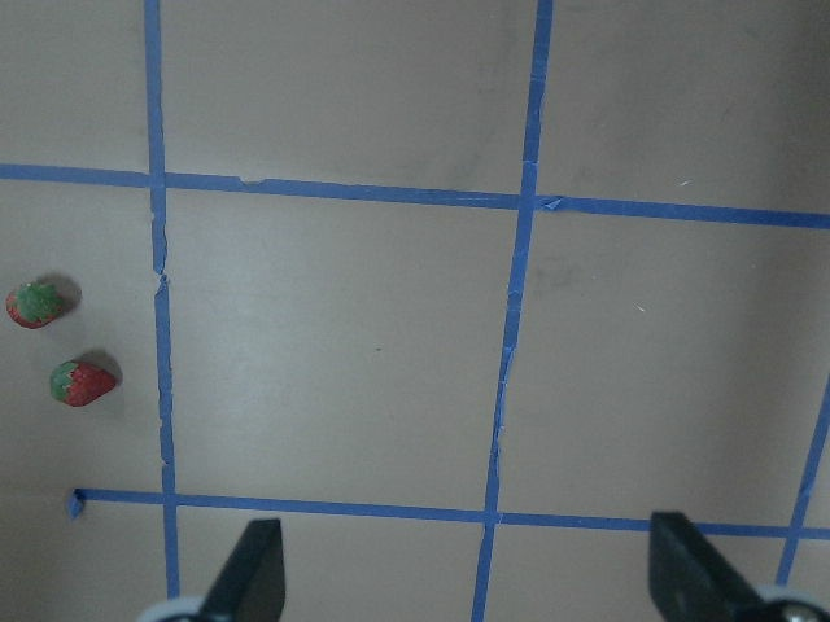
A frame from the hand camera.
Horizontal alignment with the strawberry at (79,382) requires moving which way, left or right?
left

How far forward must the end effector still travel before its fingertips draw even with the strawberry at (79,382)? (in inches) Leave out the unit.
9.3

